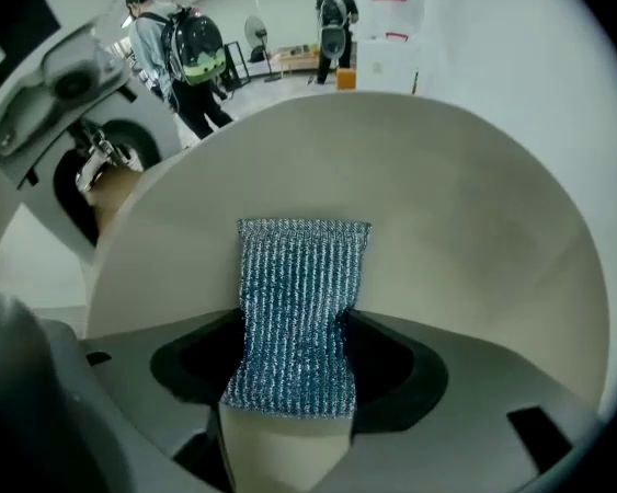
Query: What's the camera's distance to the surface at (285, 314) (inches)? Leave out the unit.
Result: 3.8
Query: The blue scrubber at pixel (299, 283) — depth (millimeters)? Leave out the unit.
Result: 100
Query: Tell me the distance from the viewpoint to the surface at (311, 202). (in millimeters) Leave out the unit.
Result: 108
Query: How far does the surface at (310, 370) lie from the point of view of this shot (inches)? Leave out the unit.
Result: 3.5
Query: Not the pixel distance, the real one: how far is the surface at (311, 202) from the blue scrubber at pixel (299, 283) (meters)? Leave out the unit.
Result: 0.053
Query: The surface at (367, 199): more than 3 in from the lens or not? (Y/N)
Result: Y
